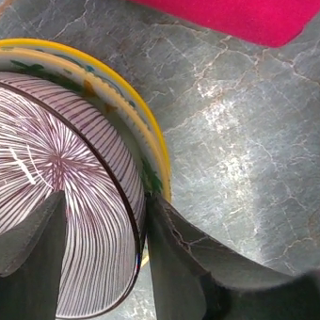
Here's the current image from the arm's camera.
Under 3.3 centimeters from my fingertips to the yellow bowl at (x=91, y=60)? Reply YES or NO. NO.
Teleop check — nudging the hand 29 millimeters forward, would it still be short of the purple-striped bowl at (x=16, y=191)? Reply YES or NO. NO.
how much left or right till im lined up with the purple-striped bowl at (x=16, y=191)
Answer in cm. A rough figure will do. Estimate: 4 centimeters to the left.
